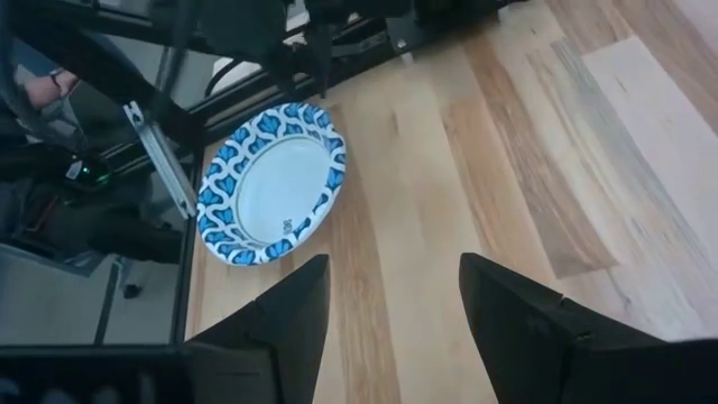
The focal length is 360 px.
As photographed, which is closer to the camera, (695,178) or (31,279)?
(695,178)

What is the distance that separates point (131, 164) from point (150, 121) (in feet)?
0.483

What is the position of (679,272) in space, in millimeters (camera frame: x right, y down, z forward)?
(207, 44, 234)

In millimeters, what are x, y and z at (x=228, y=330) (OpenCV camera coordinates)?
(-23, 22, 62)

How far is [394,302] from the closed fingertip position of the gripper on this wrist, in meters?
0.208

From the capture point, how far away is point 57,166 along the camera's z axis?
539 mm

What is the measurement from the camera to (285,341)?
6.3cm

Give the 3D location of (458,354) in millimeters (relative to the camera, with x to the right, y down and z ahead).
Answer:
(73, 111, 269)

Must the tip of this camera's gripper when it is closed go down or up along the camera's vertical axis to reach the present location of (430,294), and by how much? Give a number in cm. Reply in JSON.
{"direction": "down", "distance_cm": 5.5}

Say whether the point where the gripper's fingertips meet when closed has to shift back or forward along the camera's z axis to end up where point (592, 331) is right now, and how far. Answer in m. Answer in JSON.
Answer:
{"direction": "back", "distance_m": 0.049}

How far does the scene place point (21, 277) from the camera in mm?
2198

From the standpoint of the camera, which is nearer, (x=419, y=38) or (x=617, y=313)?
(x=617, y=313)

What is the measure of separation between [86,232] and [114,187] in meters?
0.852

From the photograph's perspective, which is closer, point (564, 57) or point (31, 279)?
point (564, 57)

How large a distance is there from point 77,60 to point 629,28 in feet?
1.750

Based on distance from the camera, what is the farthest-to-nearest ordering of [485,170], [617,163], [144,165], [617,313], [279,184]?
[144,165] > [279,184] > [485,170] > [617,163] > [617,313]

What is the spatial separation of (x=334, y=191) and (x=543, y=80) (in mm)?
217

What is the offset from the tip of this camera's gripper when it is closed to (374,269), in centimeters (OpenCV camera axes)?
(0.2, 4.0, 21.8)

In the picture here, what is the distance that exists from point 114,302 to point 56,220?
715mm

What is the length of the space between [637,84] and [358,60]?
27.6 cm

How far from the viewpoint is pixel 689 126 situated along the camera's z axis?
26.6 centimetres

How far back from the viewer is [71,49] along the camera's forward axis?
0.367 metres

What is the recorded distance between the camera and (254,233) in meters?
0.401

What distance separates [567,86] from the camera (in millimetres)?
321

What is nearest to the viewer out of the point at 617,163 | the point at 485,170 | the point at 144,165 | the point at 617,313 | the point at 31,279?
the point at 617,313

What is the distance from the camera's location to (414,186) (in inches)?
13.61

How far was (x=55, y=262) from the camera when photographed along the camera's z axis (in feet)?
4.285
